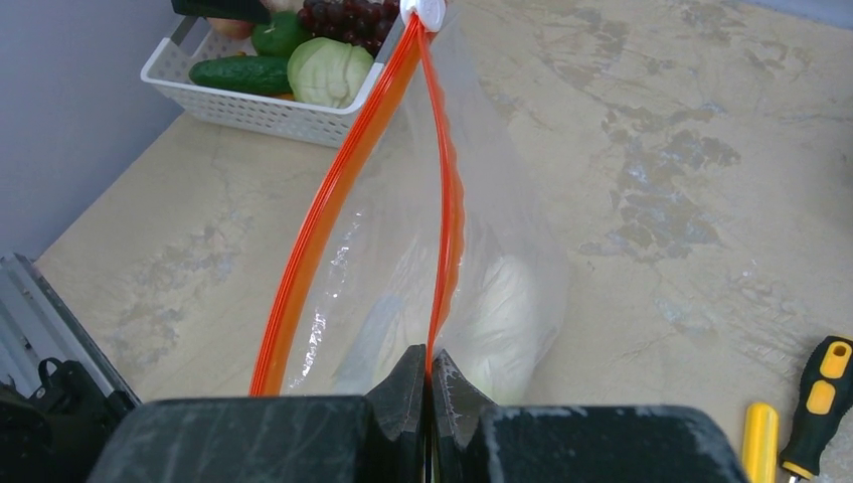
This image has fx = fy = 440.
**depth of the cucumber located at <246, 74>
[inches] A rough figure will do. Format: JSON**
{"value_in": 20}

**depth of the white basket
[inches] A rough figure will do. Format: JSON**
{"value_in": 18}

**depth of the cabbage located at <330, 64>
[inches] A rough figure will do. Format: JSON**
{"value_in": 17}

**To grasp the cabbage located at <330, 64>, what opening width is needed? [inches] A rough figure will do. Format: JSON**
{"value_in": 3}

